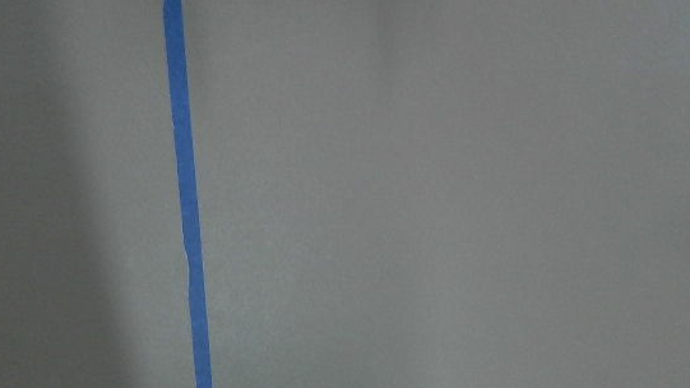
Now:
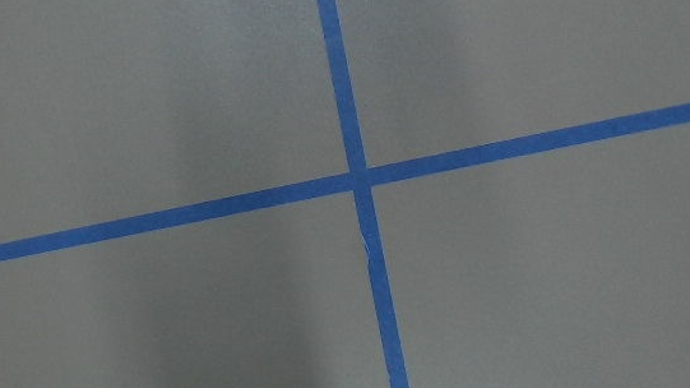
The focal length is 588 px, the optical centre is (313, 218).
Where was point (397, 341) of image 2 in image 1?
[183, 83]
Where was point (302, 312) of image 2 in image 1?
[85, 37]
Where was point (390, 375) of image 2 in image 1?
[173, 116]
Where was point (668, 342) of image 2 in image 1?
[431, 119]
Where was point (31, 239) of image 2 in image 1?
out of view
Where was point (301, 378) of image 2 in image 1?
[80, 107]
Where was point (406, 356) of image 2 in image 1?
[191, 99]
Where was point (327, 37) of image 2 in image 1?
out of view
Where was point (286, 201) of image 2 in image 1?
out of view
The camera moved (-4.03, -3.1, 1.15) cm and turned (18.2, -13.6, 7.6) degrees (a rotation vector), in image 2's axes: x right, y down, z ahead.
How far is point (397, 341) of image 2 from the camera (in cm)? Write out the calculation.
Same point in image 1: (183, 83)
Lens distortion: small
Corrected for the turn = (183, 83) rotated by (-18.2, 13.6, -7.6) degrees = (323, 282)
Shift in x = 323 − 397 = -74 px
Pixels from centre = 323 − 313 = 10 px
Depth = (focal length × move right − pixels from centre × move ahead) / shift = (588 × (-4.03) − 10 × 1.15) / (-74) = (-2369.64 − 11.5) / (-74) = -2381.14 / (-74) = 32.2 cm
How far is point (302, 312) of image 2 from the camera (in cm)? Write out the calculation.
Same point in image 1: (85, 37)
Lens distortion: small
Corrected for the turn = (85, 37) rotated by (-18.2, 13.6, -7.6) degrees = (233, 254)
Shift in x = 233 − 302 = -69 px
Pixels from centre = 233 − 313 = -80 px
Depth = (focal length × move right − pixels from centre × move ahead) / shift = (588 × (-4.03) − (-80) × 1.15) / (-69) = (-2369.64 − (-92)) / (-69) = -2277.64 / (-69) = 33.0 cm
